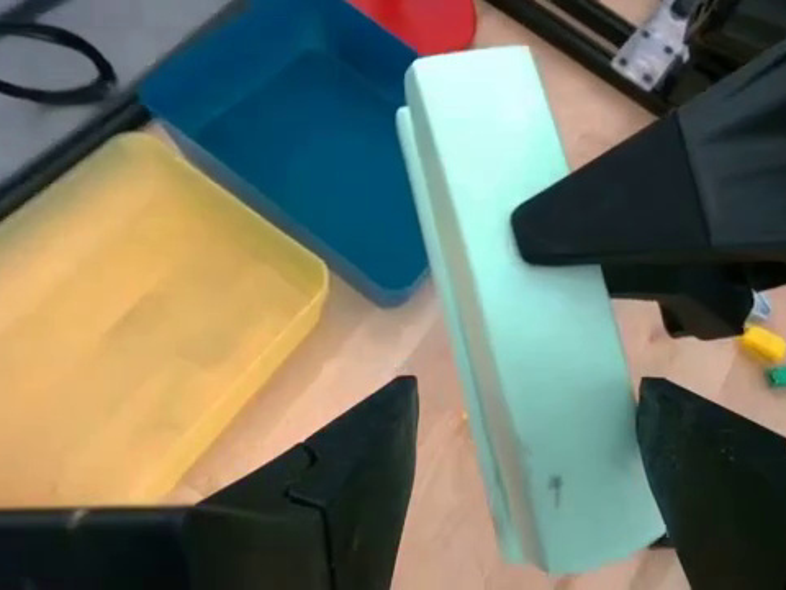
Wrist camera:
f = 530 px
Question: If this photo were printed on thin paper, held up to a light and viewed from the back, on which side would the yellow bin seen at <136, 297> be: left or right?
1: right 2: left
Answer: 1

Question: If the yellow bin seen at <136, 297> were knocked straight sideways toward the farther of the photo's left and right edges, which edge would it head for, left or right?
1: left 2: right
Answer: 2

